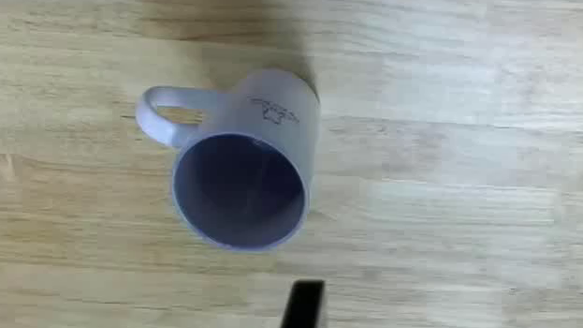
| the cup located at (278, 119) depth (from camera) | 430mm. |
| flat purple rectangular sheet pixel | Not visible. |
| farther item, the spot at (429, 54) vs the spot at (463, 280) | The spot at (463, 280). |
| range the spot at (461, 41) to the spot at (552, 22) | 64mm. |
